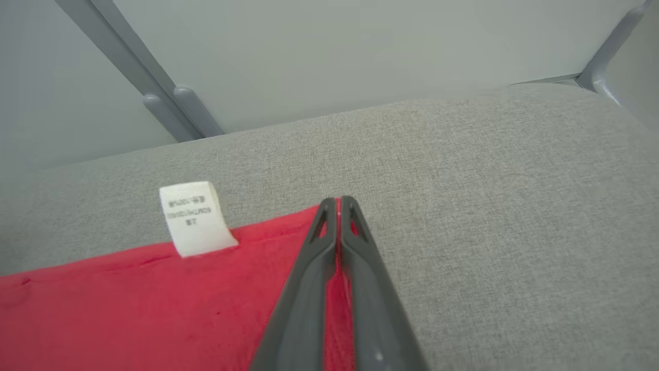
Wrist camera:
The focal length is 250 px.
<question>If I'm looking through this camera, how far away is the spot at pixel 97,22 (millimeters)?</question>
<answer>roughly 381 millimeters</answer>
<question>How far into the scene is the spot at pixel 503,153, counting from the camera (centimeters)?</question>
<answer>roughly 19.5 centimeters</answer>
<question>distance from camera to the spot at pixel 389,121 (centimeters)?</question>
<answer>roughly 22.8 centimeters</answer>
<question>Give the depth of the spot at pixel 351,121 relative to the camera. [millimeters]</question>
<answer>roughly 232 millimeters</answer>
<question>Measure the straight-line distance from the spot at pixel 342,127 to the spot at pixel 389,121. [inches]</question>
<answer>roughly 1.7 inches</answer>
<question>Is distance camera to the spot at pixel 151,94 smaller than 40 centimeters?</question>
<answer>no</answer>
